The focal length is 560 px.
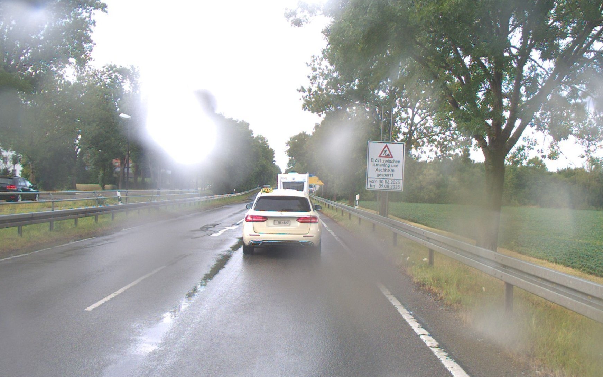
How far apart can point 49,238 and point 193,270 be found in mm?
6821

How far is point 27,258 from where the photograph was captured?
1247 centimetres

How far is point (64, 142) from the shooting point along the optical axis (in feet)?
204

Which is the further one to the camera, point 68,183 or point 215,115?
point 215,115

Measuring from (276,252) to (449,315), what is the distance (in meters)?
5.81

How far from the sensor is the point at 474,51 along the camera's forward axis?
12.0 m

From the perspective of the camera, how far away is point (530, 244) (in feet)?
99.2

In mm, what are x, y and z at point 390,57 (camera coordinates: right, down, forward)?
(2082, -2936, 13080)

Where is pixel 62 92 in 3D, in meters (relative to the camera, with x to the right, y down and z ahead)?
(-22.76, -8.69, 53.20)

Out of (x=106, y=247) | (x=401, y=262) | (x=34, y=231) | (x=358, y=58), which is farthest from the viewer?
(x=34, y=231)

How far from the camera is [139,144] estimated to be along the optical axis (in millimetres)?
64418

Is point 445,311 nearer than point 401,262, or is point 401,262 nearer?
point 445,311

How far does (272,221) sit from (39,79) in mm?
39569

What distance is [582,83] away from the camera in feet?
39.2

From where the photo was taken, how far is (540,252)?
1055 inches

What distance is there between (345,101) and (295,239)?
24.1 metres

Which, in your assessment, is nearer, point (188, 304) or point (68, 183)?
point (188, 304)

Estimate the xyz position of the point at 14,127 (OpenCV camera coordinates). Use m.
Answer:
(-24.07, -4.92, 46.95)

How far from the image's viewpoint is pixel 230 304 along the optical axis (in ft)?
24.2

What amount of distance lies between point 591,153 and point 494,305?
1560 cm

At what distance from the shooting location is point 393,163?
29902mm

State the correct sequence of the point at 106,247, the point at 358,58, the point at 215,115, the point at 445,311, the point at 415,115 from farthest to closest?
the point at 215,115 > the point at 415,115 > the point at 106,247 > the point at 358,58 > the point at 445,311

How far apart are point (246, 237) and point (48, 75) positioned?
130 ft
